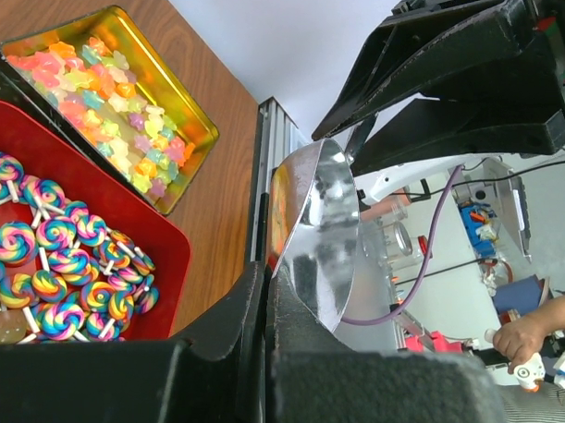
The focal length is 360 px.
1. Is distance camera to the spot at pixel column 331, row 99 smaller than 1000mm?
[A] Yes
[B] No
A
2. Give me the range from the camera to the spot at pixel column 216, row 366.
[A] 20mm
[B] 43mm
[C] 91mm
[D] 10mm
B
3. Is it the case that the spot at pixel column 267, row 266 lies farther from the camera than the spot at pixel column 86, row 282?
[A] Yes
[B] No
B
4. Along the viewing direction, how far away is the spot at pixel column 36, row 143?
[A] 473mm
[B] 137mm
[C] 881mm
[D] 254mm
D
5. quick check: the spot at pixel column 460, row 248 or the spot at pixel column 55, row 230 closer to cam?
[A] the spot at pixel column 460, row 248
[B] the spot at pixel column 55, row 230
B
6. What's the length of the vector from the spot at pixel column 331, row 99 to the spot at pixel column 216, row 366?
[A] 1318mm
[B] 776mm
B
